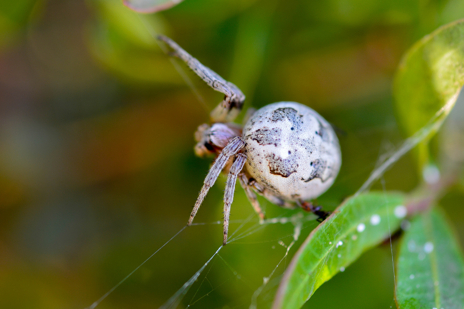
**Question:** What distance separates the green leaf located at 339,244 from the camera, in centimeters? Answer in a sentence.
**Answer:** Seen from the camera, the green leaf located at 339,244 lies at a depth of 3cm.

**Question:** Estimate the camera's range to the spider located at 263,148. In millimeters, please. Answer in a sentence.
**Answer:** The range from the camera to the spider located at 263,148 is 35mm.

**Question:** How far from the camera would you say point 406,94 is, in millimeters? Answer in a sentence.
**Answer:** Point 406,94 sits 38mm from the camera.

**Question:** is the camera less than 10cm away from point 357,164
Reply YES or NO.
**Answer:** YES.

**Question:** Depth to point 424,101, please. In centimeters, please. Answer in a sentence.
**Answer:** From where the picture was taken, point 424,101 is about 4cm away.

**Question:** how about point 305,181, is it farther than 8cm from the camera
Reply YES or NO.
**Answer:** NO.

